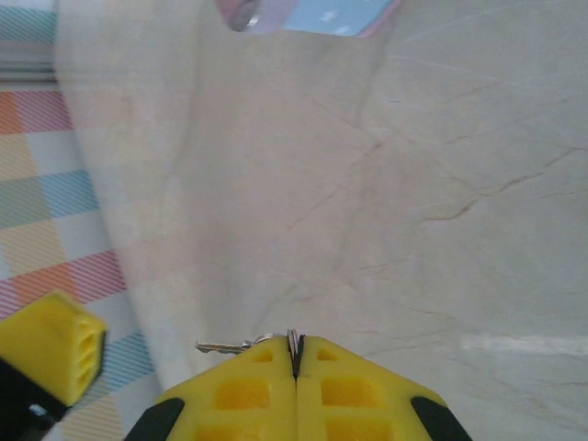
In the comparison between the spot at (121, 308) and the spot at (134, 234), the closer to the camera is the spot at (134, 234).
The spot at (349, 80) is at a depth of eight inches.
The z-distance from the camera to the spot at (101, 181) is twenty-five inches.
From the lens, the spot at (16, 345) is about seven inches away.
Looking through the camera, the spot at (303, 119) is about nine inches away.
